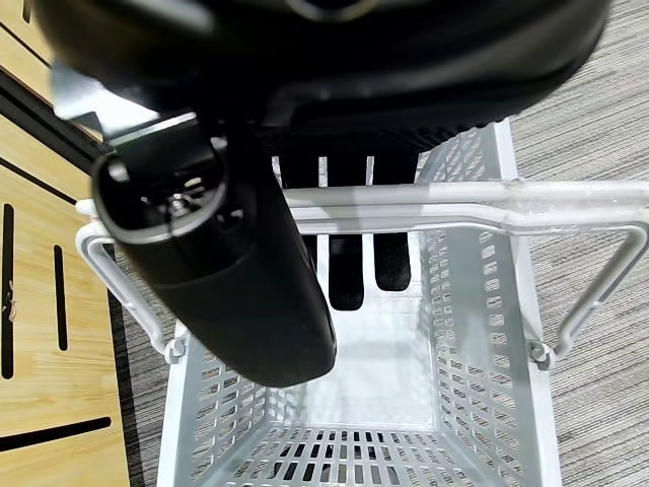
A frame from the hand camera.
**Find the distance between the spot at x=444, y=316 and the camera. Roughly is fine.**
372 mm

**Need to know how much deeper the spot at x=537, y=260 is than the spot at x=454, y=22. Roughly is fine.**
559 mm

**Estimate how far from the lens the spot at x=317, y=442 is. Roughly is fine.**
326 mm

